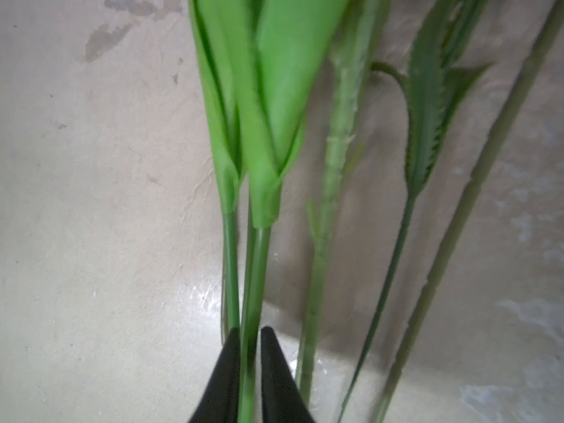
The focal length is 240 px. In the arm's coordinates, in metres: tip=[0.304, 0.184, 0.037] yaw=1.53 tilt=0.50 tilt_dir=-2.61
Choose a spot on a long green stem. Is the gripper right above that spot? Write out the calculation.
Long green stem: pixel (519, 94)
Spot straight below the gripper: (266, 315)
Gap right in the image ≈ 0.092 m
Gap up in the image ≈ 0.090 m
Image right, in the arm's axes = (cos(yaw), sin(yaw)) = (cos(1.53), sin(1.53)) = (0.041, 0.999)
Image up, in the arm's axes = (-sin(yaw), cos(yaw)) = (-0.999, 0.041)
Move = gap right × image right + gap up × image up = 0.092 × (0.041, 0.999) + 0.090 × (-0.999, 0.041) = (-0.086, 0.096) m
New position = tip + move = (0.304, 0.184) + (-0.086, 0.096) = (0.218, 0.280) m
Distance to move = √((-0.086)² + 0.096²) = 0.129 m
Lined up (within 0.02 m)? 0.129 ≥ 0.02, so no
